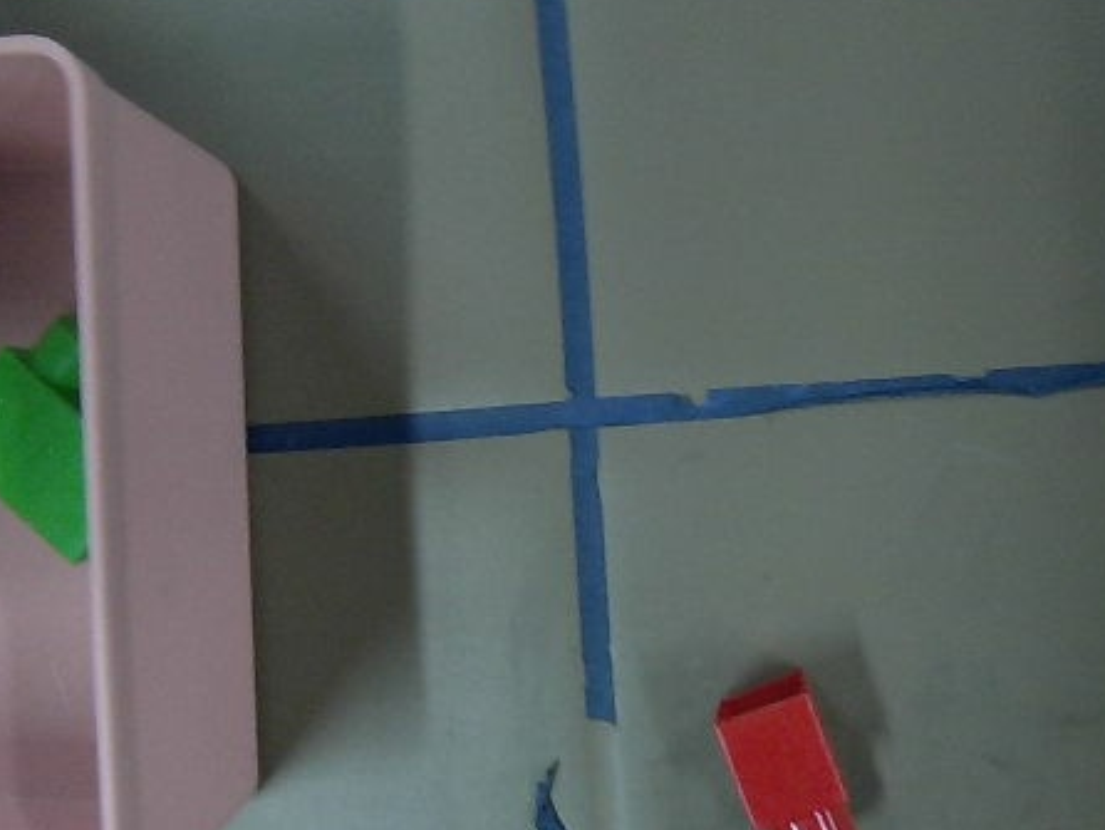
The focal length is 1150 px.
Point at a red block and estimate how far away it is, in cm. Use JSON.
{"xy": [771, 732], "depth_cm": 35.1}
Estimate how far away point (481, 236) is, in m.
0.375
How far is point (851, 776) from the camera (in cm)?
38.1
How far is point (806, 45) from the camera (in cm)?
36.2
